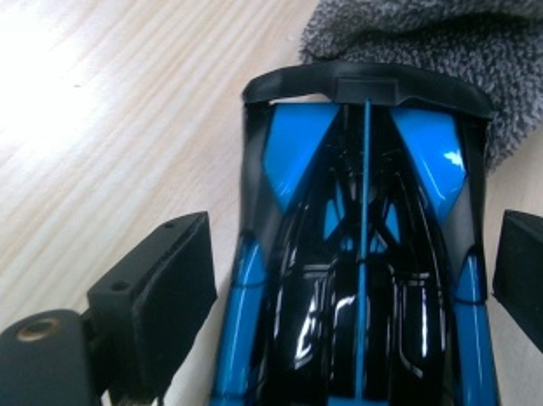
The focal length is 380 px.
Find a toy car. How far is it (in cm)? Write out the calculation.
Pixel: (355, 340)
Endpoints: (240, 240), (481, 239)
Size in the image = sqrt((481 - 240)^2 + (240 - 239)^2) = 241 px
Actual size ≈ 5.4 cm
Depth = focal length * actual size / size in the image = 380 * 5.4 / 241 = 8.5 cm
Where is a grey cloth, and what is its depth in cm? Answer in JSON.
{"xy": [493, 42], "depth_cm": 11.5}
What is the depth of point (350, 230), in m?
0.09
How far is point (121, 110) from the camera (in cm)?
14.2
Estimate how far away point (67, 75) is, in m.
0.15
